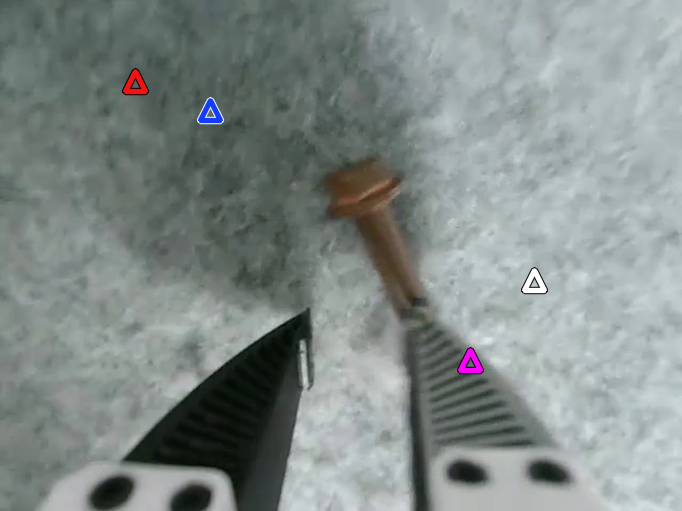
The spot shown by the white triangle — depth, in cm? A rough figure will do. 15 cm
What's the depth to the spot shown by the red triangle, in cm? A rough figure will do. 12 cm
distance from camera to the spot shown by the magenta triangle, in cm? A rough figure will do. 11 cm
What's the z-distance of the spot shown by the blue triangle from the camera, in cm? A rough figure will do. 12 cm
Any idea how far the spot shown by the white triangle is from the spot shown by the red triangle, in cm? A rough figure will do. 13 cm
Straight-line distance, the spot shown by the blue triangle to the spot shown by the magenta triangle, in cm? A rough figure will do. 9 cm
